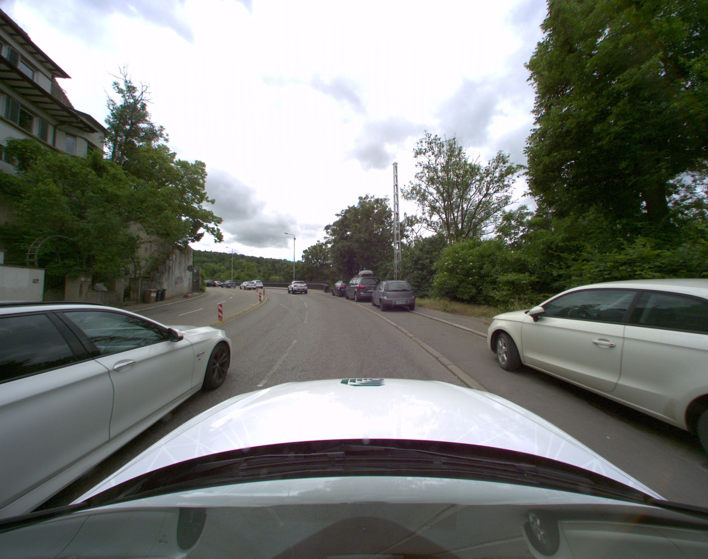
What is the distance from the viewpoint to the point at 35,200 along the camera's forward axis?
11904 millimetres

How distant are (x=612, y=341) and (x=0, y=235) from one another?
21812 mm

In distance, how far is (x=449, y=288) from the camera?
40.4 feet

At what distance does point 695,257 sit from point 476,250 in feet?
27.9

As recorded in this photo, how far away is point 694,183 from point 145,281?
2908 cm

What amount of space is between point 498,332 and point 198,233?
1359 inches

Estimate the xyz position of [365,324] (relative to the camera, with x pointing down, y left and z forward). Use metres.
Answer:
(1.54, -0.22, 8.86)

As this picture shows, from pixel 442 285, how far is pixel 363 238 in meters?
10.2

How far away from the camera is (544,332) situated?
11.3ft

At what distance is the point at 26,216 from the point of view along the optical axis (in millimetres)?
11560

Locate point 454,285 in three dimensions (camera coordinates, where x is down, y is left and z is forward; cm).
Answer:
(32, -440, 1214)

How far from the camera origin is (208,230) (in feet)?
94.2

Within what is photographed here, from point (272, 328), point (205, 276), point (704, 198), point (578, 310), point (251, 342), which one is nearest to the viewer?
point (578, 310)

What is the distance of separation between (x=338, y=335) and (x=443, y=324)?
138 inches

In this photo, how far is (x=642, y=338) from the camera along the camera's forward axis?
241 cm

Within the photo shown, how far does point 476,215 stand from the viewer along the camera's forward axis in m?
22.6

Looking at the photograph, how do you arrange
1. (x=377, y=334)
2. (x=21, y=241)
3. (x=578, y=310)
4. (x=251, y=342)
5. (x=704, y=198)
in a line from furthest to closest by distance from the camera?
(x=21, y=241) → (x=704, y=198) → (x=377, y=334) → (x=251, y=342) → (x=578, y=310)

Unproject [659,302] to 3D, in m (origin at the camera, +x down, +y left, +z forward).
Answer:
(0.23, -2.79, 2.46)

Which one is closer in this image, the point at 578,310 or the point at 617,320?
the point at 617,320

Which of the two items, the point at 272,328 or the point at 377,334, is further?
the point at 272,328

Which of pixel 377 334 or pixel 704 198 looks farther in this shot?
pixel 704 198

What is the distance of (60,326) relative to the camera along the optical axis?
2.02 meters

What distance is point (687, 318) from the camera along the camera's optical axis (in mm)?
2227
